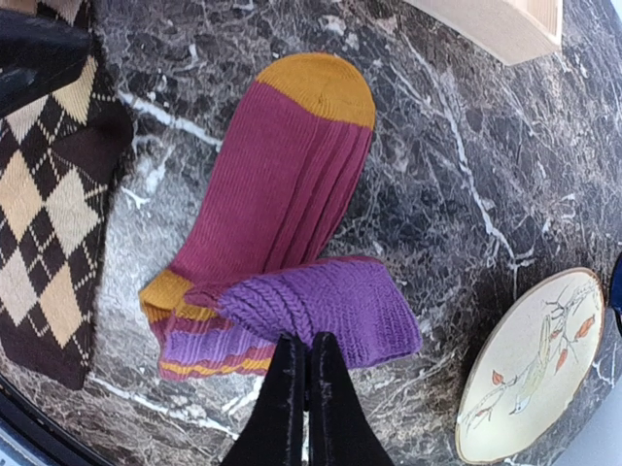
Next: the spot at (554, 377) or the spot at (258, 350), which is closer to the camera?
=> spot at (258, 350)
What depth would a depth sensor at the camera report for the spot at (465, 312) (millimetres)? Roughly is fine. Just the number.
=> 219
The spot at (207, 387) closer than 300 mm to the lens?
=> yes
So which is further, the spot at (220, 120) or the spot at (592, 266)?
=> spot at (592, 266)
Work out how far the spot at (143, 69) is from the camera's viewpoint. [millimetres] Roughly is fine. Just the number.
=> 154
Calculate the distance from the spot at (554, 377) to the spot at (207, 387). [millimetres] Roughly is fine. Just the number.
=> 326
